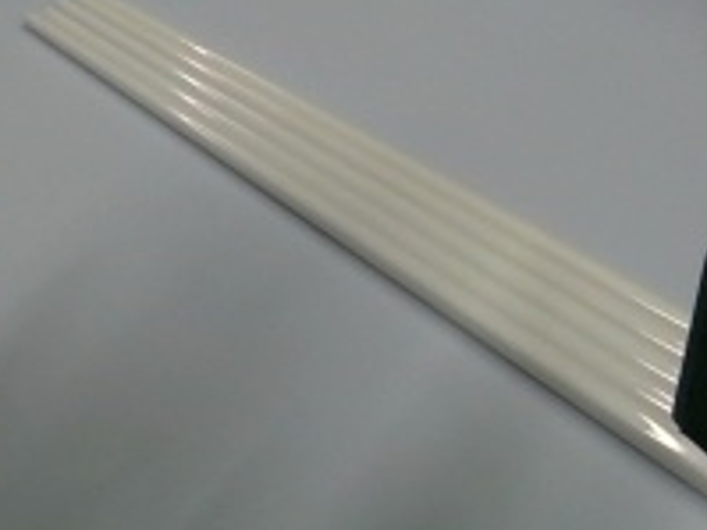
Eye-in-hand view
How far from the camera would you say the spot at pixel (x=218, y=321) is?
Roughly 16.0 cm
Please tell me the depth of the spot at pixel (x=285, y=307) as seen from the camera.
Roughly 16.6 cm
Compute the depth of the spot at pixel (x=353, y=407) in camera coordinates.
Roughly 15.7 cm
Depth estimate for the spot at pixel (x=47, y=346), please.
Roughly 14.9 cm
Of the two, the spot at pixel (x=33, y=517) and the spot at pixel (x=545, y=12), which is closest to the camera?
The spot at pixel (x=33, y=517)
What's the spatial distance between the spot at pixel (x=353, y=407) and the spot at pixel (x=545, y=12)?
Roughly 14.3 cm
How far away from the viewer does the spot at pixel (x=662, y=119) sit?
Roughly 22.1 cm
